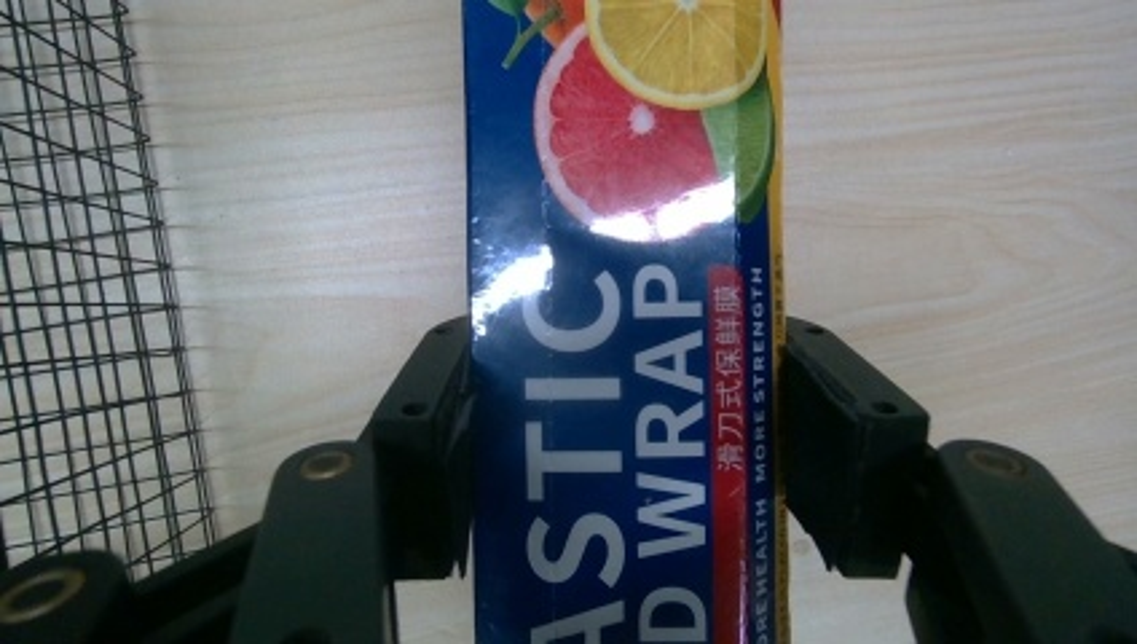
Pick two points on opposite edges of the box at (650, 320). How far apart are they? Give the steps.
True size ≈ 3.9 cm
Edge pixels: (474, 323), (782, 319)
Size in pixels = √((782 − 474)² + (323 − 319)²) = 308 px
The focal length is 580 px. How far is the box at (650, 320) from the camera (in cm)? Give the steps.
Distance from the camera = focal length × true size / size in pixels = 580 × 3.9 / 308 = 7.3 cm
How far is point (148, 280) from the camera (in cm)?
18.3
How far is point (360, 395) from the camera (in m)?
0.190
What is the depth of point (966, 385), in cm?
21.2
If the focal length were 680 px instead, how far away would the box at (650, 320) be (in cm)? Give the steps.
Distance from the camera = focal length × true size / size in pixels = 680 × 3.9 / 308 = 8.6 cm
